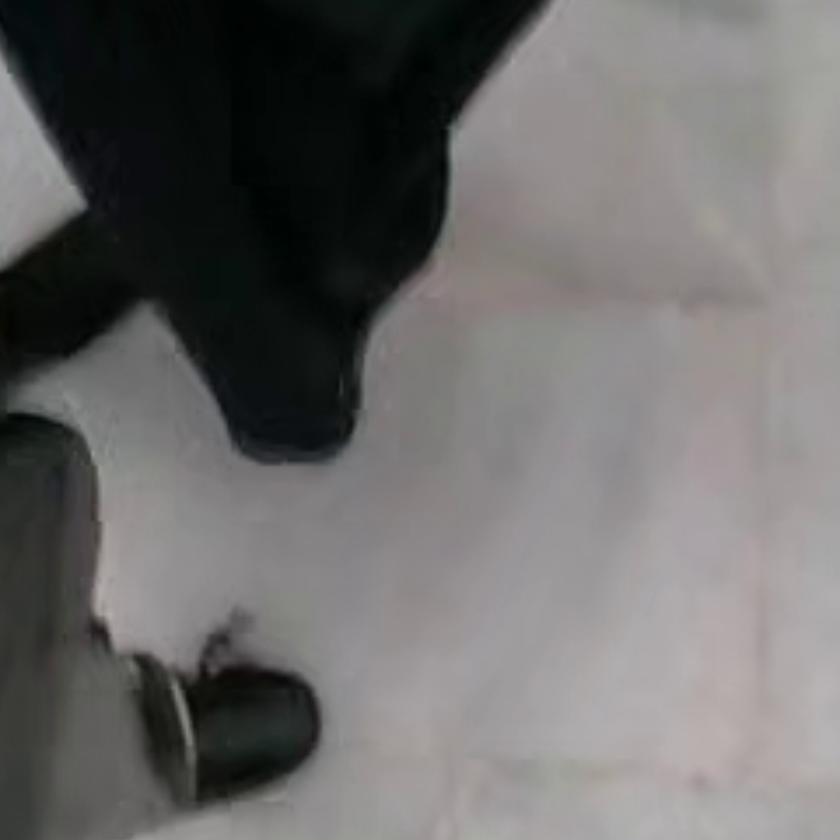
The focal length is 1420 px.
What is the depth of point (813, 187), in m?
0.836
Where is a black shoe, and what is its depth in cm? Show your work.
Pixel: (232, 729)
Edges: (227, 666), (227, 799)
Size in pixels = 799 - 666 = 133 px
Physical size ≈ 6.7 cm
Depth = focal length * physical size / size in pixels = 1420 * 6.7 / 133 = 71.5 cm
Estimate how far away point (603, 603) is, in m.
0.782
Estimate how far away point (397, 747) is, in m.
0.770
